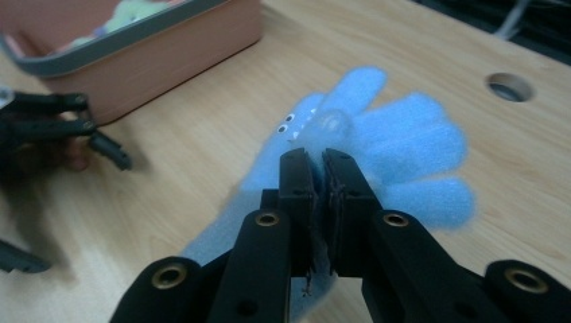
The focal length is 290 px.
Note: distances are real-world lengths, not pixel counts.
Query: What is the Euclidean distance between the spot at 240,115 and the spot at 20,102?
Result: 17.7 centimetres
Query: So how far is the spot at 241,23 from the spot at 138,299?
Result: 34.8 centimetres
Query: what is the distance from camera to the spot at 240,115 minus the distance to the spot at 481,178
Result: 4.8 centimetres
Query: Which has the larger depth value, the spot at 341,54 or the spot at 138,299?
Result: the spot at 341,54
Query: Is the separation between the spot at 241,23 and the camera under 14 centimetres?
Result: no
